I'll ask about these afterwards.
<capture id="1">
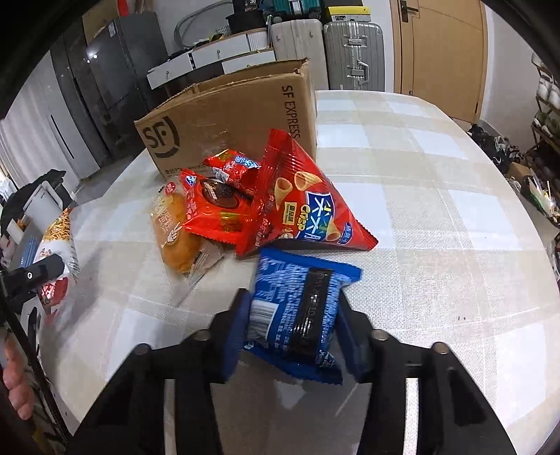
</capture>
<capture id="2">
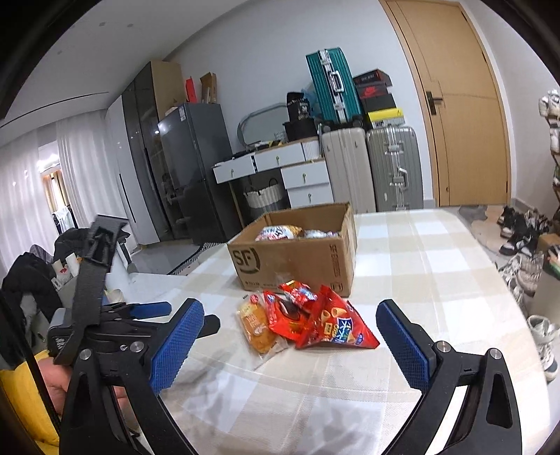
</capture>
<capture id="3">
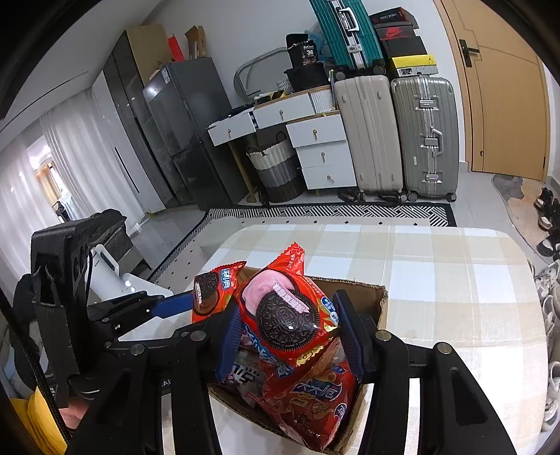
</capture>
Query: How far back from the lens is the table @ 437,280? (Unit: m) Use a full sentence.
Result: The depth of the table @ 437,280 is 0.258 m.
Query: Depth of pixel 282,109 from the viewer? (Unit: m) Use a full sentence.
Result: Measured from the camera, pixel 282,109 is 1.206 m away.
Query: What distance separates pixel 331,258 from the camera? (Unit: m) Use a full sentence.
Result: Seen from the camera, pixel 331,258 lies at a depth of 0.383 m.
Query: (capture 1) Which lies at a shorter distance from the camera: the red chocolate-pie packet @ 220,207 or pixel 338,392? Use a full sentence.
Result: Between pixel 338,392 and the red chocolate-pie packet @ 220,207, the nearer to the camera turns out to be pixel 338,392.
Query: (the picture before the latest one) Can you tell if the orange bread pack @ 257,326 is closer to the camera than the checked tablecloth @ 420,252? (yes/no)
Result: yes
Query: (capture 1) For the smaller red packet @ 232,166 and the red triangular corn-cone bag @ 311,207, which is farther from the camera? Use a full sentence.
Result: Of the smaller red packet @ 232,166 and the red triangular corn-cone bag @ 311,207, the more remote from the camera is the smaller red packet.
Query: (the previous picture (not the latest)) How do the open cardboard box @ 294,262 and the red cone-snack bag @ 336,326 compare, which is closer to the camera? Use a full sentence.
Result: Of the open cardboard box @ 294,262 and the red cone-snack bag @ 336,326, the camera is closer to the red cone-snack bag.
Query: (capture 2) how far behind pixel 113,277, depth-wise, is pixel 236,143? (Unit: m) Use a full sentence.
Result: Taking pixel 113,277 as the reference, pixel 236,143 is farther away by 1.508 m.
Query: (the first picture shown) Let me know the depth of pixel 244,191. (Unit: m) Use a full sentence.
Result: Pixel 244,191 sits 0.155 m from the camera.
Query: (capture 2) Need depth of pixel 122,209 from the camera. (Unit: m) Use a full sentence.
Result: Pixel 122,209 appears at a camera distance of 2.627 m.
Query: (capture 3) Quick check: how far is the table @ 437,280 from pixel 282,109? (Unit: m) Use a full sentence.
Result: The 3D distance between the table @ 437,280 and pixel 282,109 comes to 1.348 m.
